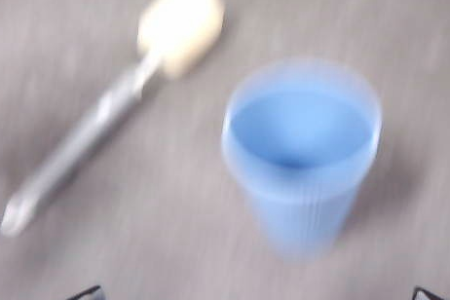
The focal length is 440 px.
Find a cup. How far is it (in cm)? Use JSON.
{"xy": [303, 121], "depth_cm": 26.4}
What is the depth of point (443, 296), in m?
0.284
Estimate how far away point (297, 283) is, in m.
0.298
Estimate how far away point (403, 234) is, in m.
0.309
